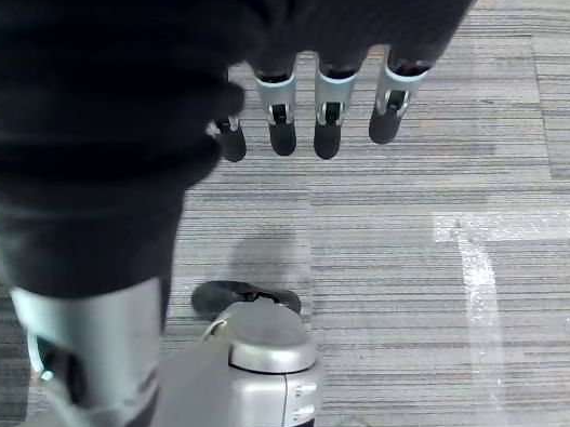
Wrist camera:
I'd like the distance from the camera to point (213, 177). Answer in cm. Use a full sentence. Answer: From the lens, point (213, 177) is about 58.8 centimetres away.
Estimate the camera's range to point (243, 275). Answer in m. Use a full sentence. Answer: Along the camera's viewing axis, point (243, 275) is 0.572 metres out.
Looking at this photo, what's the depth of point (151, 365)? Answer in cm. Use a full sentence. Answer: From where the picture was taken, point (151, 365) is about 8.7 centimetres away.
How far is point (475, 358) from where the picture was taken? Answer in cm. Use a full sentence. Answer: From where the picture was taken, point (475, 358) is about 57.8 centimetres away.
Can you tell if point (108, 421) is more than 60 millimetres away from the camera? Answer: yes
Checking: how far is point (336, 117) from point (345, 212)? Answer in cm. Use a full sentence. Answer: The actual distance between point (336, 117) and point (345, 212) is close to 43.8 centimetres.
